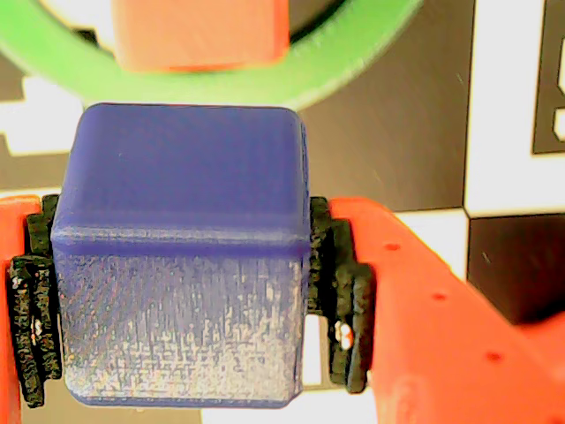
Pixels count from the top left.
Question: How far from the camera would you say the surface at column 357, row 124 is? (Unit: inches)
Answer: 5.4 in

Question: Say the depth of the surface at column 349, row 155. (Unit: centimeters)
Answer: 14.1 cm

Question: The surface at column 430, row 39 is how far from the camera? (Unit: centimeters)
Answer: 12.8 cm

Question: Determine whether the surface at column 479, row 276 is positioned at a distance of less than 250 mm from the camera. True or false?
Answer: true

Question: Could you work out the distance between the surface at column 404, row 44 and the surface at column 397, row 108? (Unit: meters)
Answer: 0.015 m

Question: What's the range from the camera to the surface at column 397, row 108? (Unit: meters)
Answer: 0.136 m

